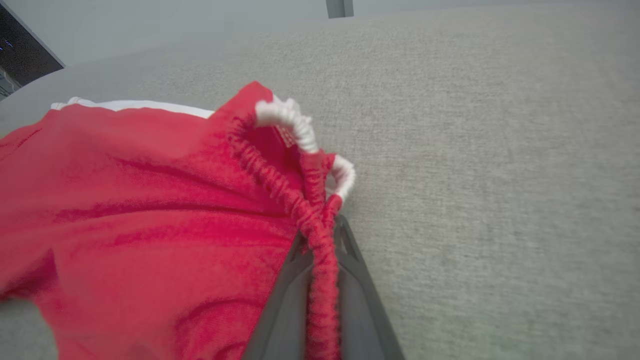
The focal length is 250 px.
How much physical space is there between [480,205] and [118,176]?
0.175 metres

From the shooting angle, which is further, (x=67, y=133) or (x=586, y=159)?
(x=67, y=133)

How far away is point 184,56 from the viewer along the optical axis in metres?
0.267

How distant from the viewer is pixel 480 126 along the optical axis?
12.4 cm

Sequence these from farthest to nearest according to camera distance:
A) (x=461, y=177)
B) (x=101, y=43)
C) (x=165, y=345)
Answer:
(x=101, y=43), (x=461, y=177), (x=165, y=345)

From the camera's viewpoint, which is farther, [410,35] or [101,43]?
[101,43]

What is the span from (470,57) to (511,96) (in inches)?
1.95

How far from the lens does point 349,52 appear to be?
0.635ft

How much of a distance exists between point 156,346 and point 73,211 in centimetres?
9.2

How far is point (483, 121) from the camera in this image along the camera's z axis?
0.125 m

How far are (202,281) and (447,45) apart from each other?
21.8 centimetres

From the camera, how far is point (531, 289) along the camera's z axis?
8.1cm

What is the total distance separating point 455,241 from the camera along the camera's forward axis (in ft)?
0.310

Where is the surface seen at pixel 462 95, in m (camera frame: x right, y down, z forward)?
(0.082, -0.060, 0.139)

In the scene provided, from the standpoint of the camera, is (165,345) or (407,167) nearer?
(165,345)

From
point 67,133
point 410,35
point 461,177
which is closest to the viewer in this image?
point 461,177

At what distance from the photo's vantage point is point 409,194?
0.109 metres

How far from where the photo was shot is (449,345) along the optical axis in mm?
78

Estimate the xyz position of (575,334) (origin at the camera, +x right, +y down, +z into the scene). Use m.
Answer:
(0.081, 0.042, 0.073)

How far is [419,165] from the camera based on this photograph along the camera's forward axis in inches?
4.60

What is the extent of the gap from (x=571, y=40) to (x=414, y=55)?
0.107 m

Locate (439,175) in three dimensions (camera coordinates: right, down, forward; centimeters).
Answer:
(5.5, -1.1, 11.2)

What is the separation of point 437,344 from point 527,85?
0.494ft
